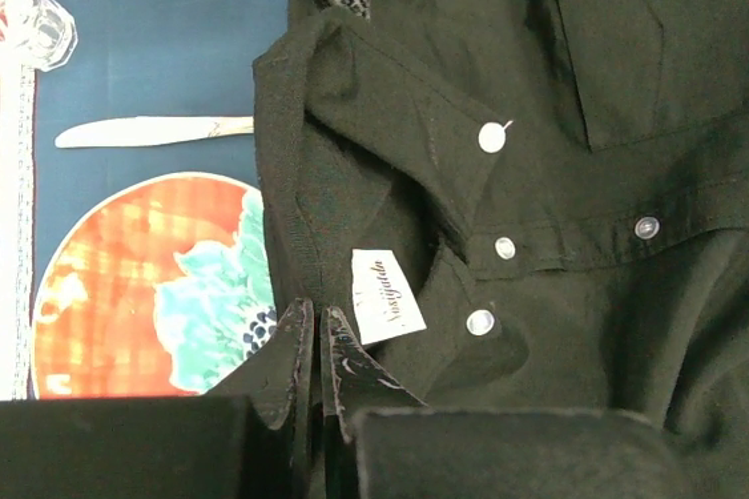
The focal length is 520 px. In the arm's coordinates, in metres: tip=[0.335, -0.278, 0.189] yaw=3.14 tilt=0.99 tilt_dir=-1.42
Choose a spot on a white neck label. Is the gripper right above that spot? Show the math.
White neck label: pixel (387, 294)
Spot straight below the gripper: (322, 322)
Offset right in the image ≈ 0.017 m
Offset up in the image ≈ 0.008 m
Image right, in the arm's axes = (cos(yaw), sin(yaw)) = (cos(3.14), sin(3.14)) = (-1.000, 0.002)
Image up, in the arm's axes = (-sin(yaw), cos(yaw)) = (-0.002, -1.000)
Move = offset right × image right + offset up × image up = 0.017 × (-1.000, 0.002) + 0.008 × (-0.002, -1.000) = (-0.017, -0.008) m
Target = tip + move = (0.335, -0.278) + (-0.017, -0.008) = (0.318, -0.286) m
Length of the move = √((-0.017)² + (-0.008)²) = 0.019 m
Lined up (within 0.02 m)? 0.019 < 0.02, so yes
